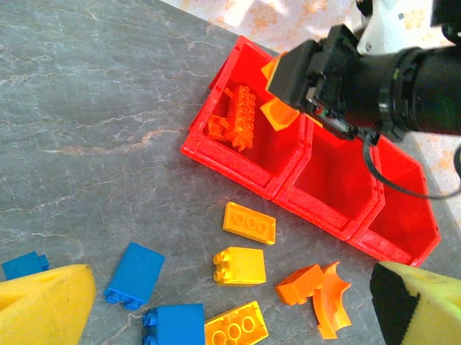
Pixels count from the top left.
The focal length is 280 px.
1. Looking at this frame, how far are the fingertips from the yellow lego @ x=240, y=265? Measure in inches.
About 7.2 inches.
